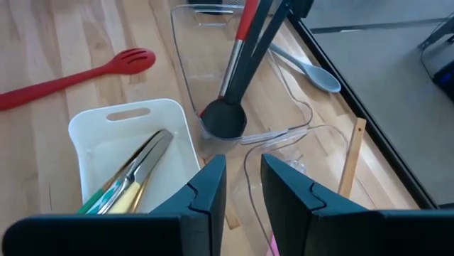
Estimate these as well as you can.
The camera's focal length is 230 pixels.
Q1. How far forward is the wooden stick @ (352,160), measured from the fingertips along where the gripper points in cm? Use a full sentence.
A1. Counting only the direction the gripper points, the wooden stick @ (352,160) is ahead of the jaw tips by 19.3 cm.

Q2. Must the end effector translate rightward to align with the wooden stick @ (352,160)? (yes/no)
A2. yes

